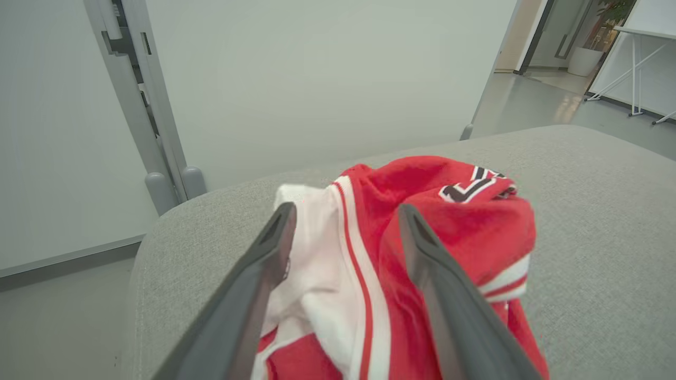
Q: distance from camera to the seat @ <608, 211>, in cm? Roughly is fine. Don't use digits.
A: Thirty-four centimetres.
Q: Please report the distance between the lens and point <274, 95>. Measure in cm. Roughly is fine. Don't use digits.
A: Fifty-eight centimetres.
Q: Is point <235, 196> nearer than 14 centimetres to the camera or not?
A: No.
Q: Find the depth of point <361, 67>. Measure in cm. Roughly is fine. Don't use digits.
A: Sixty-three centimetres.
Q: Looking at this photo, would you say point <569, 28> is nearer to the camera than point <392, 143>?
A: No.
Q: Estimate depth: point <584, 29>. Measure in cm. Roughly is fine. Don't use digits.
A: Three hundred forty-five centimetres.
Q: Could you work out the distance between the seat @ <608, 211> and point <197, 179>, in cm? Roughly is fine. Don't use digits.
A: Seventy-four centimetres.
